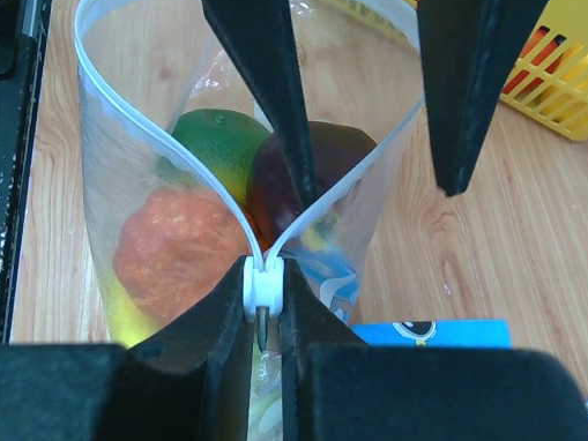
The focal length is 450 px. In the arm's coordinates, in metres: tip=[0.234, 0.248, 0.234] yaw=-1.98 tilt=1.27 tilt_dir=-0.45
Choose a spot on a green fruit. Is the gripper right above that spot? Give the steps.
Green fruit: pixel (225, 139)
Spot straight below the gripper: (239, 346)
Offset right in the picture ≈ -0.019 m
Offset up in the picture ≈ 0.092 m
Picture right, in the arm's axes = (cos(yaw), sin(yaw)) = (cos(-1.98), sin(-1.98)) = (-0.398, -0.917)
Picture up, in the arm's axes = (-sin(yaw), cos(yaw)) = (0.917, -0.398)
Move = offset right · picture right + offset up · picture up = -0.019 · (-0.398, -0.917) + 0.092 · (0.917, -0.398) = (0.092, -0.019) m
New position = tip + move = (0.234, 0.248) + (0.092, -0.019) = (0.326, 0.229) m
Distance to move = √(0.092² + (-0.019)²) = 0.094 m
Lined up (within 0.02 m)? 0.094 ≥ 0.02, so no
